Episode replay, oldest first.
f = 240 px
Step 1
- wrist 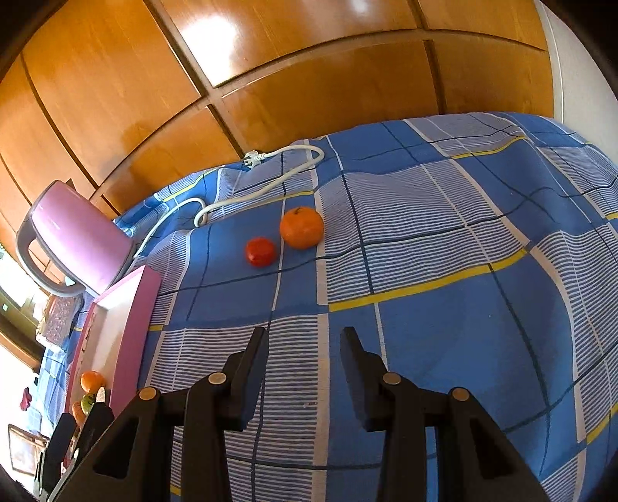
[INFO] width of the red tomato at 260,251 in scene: 3.0 cm
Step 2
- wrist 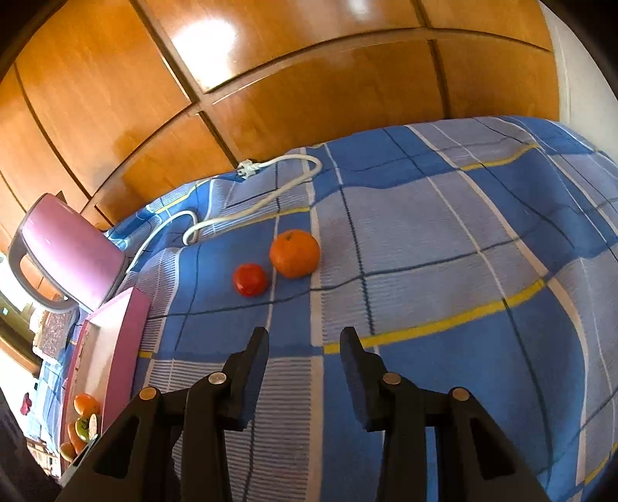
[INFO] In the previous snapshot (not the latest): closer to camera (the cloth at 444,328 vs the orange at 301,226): the cloth
